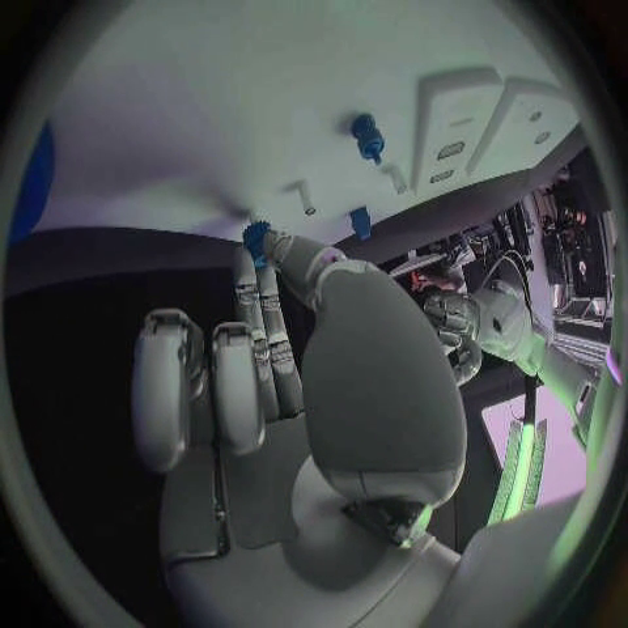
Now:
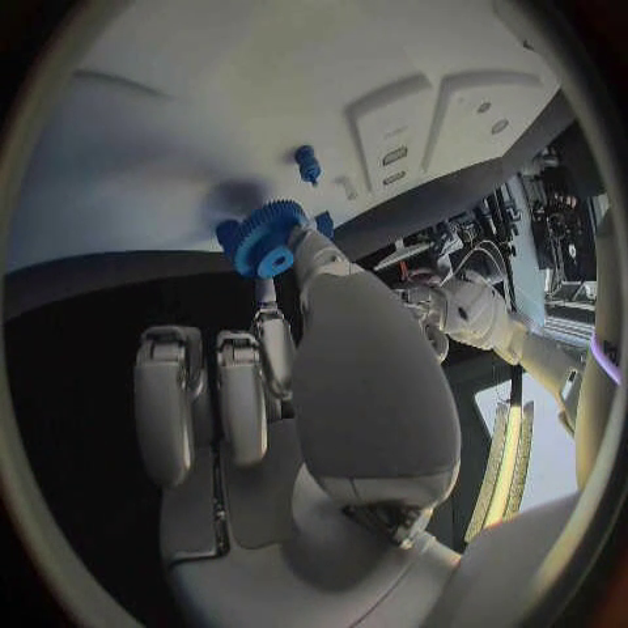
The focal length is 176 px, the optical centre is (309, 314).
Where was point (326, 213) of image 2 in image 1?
[363, 209]
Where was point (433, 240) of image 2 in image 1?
[446, 251]
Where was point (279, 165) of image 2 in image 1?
[333, 136]
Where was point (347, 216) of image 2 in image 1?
[384, 214]
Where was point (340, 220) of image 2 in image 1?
[377, 218]
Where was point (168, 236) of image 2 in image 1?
[179, 212]
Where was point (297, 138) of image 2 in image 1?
[362, 101]
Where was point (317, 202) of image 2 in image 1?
[356, 194]
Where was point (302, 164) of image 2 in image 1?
[361, 137]
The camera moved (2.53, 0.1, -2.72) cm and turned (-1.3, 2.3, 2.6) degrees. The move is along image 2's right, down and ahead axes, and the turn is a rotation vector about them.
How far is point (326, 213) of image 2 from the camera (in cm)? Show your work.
Same point in image 1: (363, 209)
Lens distortion: too large to triangulate
Depth by eye ≈ 18.7 cm
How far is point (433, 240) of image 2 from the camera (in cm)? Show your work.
Same point in image 1: (446, 251)
Lens distortion: too large to triangulate
Depth by eye ≈ 117.9 cm
